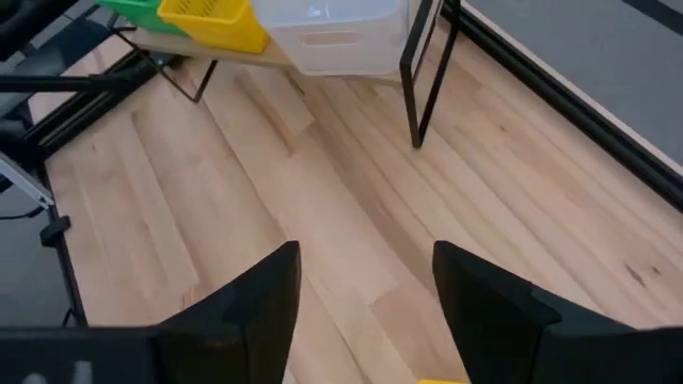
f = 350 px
What is the distance between the camera and the surface at (x=585, y=186) in cm? Return JSON.
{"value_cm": 40.3}
Tell me how far into the scene the surface at (x=310, y=325) sits, measured from the camera. Report lengths in cm. Return JSON.
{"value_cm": 43.7}
In this image, is the surface at (x=511, y=361) over 4 centimeters away from the camera? Return JSON.
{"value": true}
Depth estimate for the surface at (x=622, y=169), please. Report lengths in cm. Return JSON.
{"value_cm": 39.8}
How far off is the surface at (x=108, y=281) from whoever took this picture in cm? Return JSON.
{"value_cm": 54.1}
